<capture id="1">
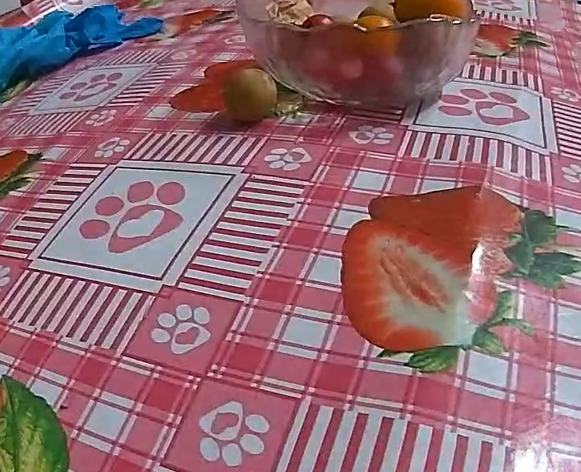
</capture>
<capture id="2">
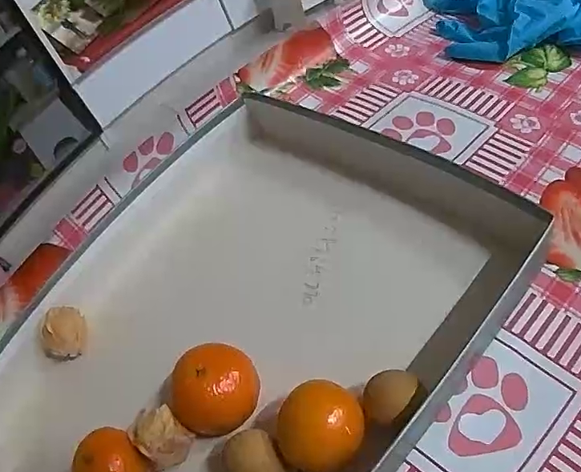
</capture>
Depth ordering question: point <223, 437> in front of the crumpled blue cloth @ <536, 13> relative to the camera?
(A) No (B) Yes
(B) Yes
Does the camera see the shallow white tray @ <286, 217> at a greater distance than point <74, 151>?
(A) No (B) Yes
(A) No
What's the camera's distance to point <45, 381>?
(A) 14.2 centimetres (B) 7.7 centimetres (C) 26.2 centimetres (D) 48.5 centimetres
(C) 26.2 centimetres
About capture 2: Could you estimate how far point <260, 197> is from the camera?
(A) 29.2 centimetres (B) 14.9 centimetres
(A) 29.2 centimetres
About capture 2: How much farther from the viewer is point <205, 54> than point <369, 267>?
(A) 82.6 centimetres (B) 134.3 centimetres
(B) 134.3 centimetres
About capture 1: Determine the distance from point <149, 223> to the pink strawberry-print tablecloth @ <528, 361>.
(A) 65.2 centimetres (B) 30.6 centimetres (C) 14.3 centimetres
(C) 14.3 centimetres
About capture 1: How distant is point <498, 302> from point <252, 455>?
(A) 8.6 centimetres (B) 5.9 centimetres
(A) 8.6 centimetres
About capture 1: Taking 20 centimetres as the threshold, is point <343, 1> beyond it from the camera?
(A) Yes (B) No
(A) Yes
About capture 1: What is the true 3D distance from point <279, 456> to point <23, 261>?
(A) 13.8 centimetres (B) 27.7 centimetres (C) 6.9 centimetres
(A) 13.8 centimetres
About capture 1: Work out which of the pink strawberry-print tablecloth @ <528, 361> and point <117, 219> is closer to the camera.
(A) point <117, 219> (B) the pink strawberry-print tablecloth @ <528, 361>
(B) the pink strawberry-print tablecloth @ <528, 361>
